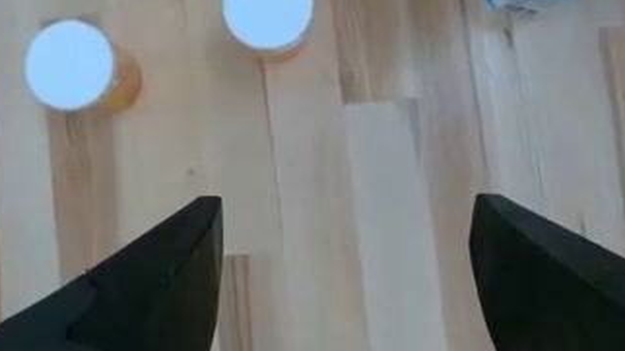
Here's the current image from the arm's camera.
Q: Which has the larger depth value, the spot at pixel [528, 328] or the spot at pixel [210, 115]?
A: The spot at pixel [210, 115] is the more distant one.
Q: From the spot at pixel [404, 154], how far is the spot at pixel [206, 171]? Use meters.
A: Best guess: 0.117 m.
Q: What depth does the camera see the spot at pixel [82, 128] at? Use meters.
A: The camera is 0.371 m from the spot at pixel [82, 128].
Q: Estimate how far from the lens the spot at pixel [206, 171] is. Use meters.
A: That's 0.373 m.
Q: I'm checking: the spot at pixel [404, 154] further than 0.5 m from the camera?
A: no
